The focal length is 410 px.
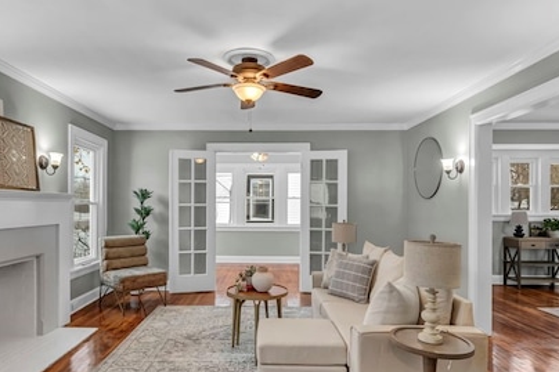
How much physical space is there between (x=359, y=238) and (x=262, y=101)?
2708 millimetres

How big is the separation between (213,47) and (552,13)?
7.52ft

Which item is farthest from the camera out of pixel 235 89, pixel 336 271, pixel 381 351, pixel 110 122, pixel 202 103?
pixel 110 122

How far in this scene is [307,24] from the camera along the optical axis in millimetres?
2814

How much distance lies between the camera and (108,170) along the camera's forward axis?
5984 mm

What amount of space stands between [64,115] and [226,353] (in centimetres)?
328

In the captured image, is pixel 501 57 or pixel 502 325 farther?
pixel 502 325

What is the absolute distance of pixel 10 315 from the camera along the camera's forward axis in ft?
12.4

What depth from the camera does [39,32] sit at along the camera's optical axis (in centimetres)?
292

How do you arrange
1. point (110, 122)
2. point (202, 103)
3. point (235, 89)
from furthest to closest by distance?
point (110, 122), point (202, 103), point (235, 89)

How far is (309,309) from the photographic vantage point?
204 inches

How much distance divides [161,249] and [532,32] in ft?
16.9

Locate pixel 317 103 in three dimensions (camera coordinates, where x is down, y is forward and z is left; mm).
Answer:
(-995, 5000, -449)

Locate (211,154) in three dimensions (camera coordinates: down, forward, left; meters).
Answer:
(-0.48, 6.20, 1.06)

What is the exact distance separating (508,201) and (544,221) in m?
0.60

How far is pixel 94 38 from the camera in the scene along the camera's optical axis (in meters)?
3.02

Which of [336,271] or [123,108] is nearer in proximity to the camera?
[336,271]

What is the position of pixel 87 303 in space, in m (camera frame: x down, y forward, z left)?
(1.53, 5.11, 2.49)

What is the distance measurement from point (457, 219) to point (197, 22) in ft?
11.7

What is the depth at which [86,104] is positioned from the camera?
4982mm

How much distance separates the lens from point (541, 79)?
3.33 m

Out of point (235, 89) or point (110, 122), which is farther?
point (110, 122)

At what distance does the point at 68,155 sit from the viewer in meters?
4.76
